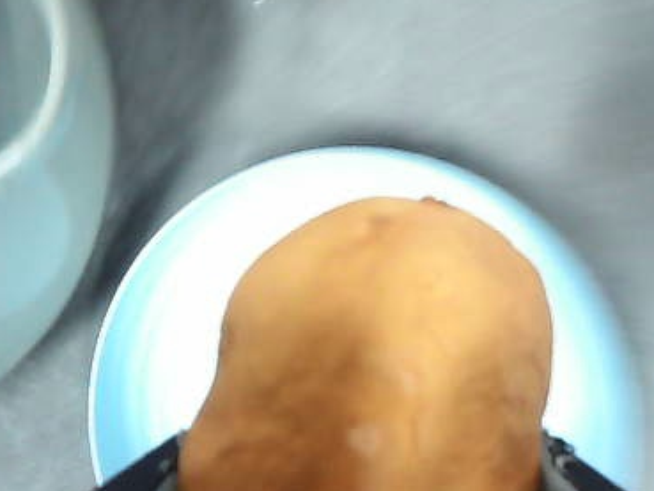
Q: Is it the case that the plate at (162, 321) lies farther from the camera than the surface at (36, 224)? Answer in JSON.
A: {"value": true}
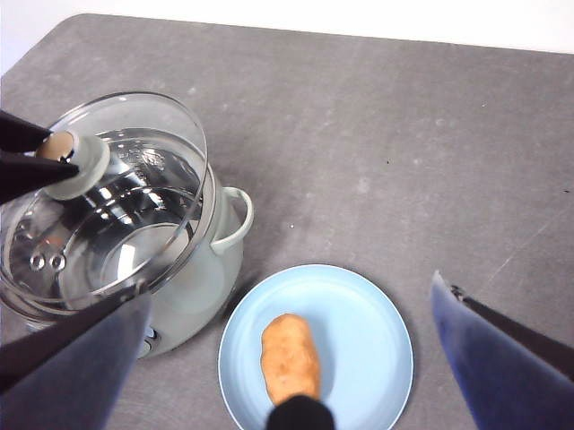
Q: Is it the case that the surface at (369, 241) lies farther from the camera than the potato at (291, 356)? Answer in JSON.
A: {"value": true}
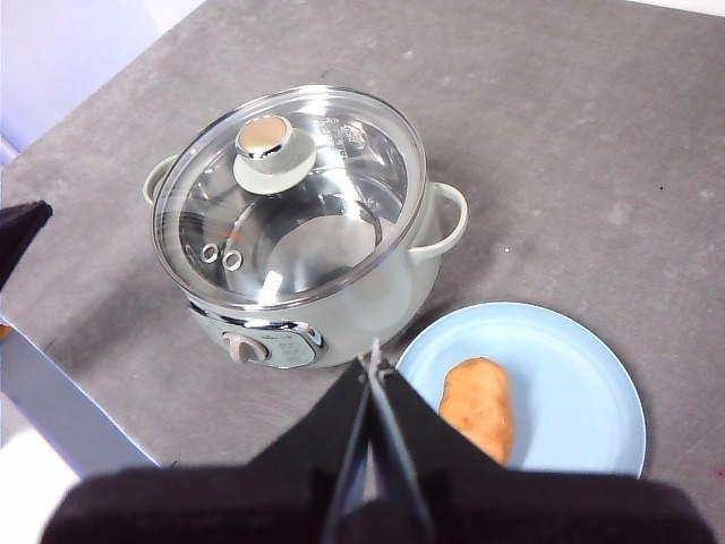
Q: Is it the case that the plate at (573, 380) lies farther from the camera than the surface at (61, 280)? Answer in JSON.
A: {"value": false}
